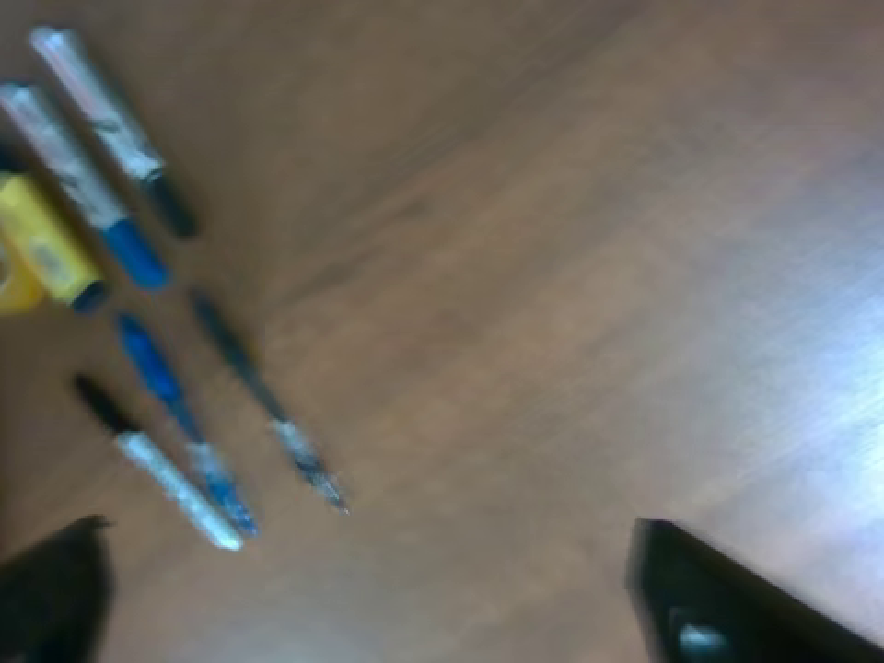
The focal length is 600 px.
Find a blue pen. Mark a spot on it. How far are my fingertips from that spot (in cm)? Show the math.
Where the fingertips would meet: pixel (376, 549), depth ~ 9.5 cm
Blue pen: pixel (151, 365), depth ~ 33.2 cm
Ahead = object depth - fingertip depth = 33.2 - 9.5 = 23.7 cm
Right of the fingertips ~ -12.5 cm
Down from the fingertips ~ -1.5 cm
Straight-line distance = sqrt(ahead**2 + right**2 + down**2) = sqrt(23.7**2 + (-12.5)**2 + (-1.5)**2) = 26.8 cm
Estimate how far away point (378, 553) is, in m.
0.32
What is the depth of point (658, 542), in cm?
8.9
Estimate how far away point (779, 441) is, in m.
0.26
